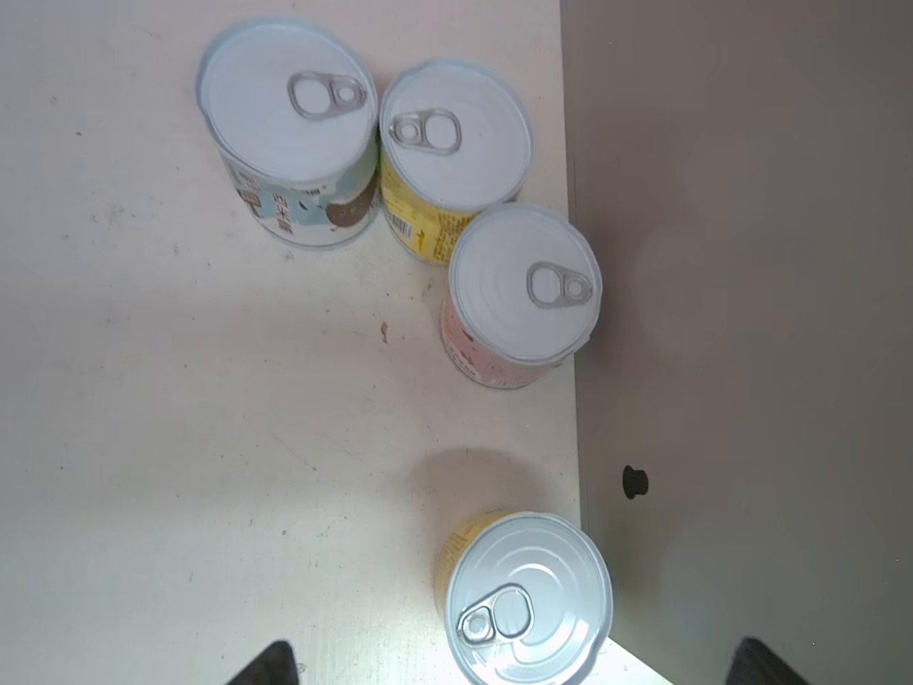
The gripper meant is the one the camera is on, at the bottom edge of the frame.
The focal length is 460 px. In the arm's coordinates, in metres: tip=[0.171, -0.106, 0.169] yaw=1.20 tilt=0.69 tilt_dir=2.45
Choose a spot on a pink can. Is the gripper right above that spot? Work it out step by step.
Pink can: at (523, 277)
Spot straight below the gripper: (436, 576)
Offset right in the picture ≈ 0.034 m
Offset up in the picture ≈ 0.129 m
Picture right, in the arm's axes = (cos(yaw), sin(yaw)) = (cos(1.20), sin(1.20)) = (0.362, 0.932)
Picture up, in the arm's axes = (-sin(yaw), cos(yaw)) = (-0.932, 0.362)
Move = offset right × picture right + offset up × picture up = 0.034 × (0.362, 0.932) + 0.129 × (-0.932, 0.362) = (-0.108, 0.078) m
Target = tip + move = (0.171, -0.106) + (-0.108, 0.078) = (0.063, -0.028) m
Length of the move = √((-0.108)² + 0.078²) = 0.133 m
Lined up (within 0.02 m)? 0.133 ≥ 0.02, so no
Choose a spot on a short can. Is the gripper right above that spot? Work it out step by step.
Short can: at (283, 88)
Spot straight below the gripper: (436, 576)
Offset right in the picture ≈ -0.076 m
Offset up in the picture ≈ 0.200 m
Picture right, in the arm's axes = (cos(yaw), sin(yaw)) = (cos(1.20), sin(1.20)) = (0.362, 0.932)
Picture up, in the arm's axes = (-sin(yaw), cos(yaw)) = (-0.932, 0.362)
Move = offset right × picture right + offset up × picture up = -0.076 × (0.362, 0.932) + 0.200 × (-0.932, 0.362) = (-0.214, 0.002) m
Target = tip + move = (0.171, -0.106) + (-0.214, 0.002) = (-0.043, -0.104) m
Length of the move = √((-0.214)² + 0.002²) = 0.214 m
Lined up (within 0.02 m)? 0.214 ≥ 0.02, so no
